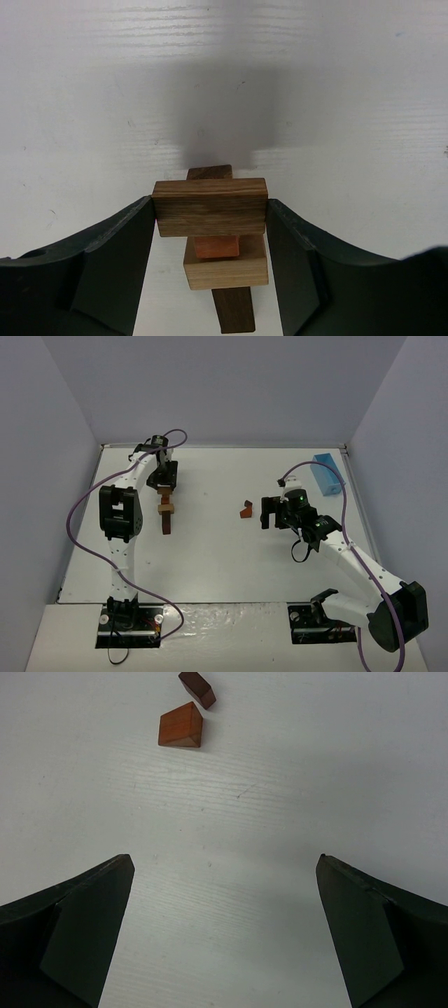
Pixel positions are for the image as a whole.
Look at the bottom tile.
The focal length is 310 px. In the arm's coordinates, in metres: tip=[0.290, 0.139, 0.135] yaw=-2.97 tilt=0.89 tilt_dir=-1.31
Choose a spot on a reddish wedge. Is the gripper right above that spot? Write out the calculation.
Reddish wedge: at (181, 725)
Going straight down, the gripper lands at: (243, 845)
Gap right in the picture ~ -0.048 m
Gap up in the picture ~ 0.103 m
Picture right, in the arm's axes = (cos(yaw), sin(yaw)) = (cos(-2.97), sin(-2.97)) = (-0.985, -0.171)
Picture up, in the arm's axes = (-sin(yaw), cos(yaw)) = (0.171, -0.985)
Move = gap right * picture right + gap up * picture up = -0.048 * (-0.985, -0.171) + 0.103 * (0.171, -0.985) = (0.065, -0.093) m
New position = tip + move = (0.290, 0.139) + (0.065, -0.093) = (0.355, 0.046) m
Distance to move = sqrt(0.065**2 + (-0.093)**2) = 0.113 m
Lined up (within 0.02 m)? 0.113 >= 0.02, so no
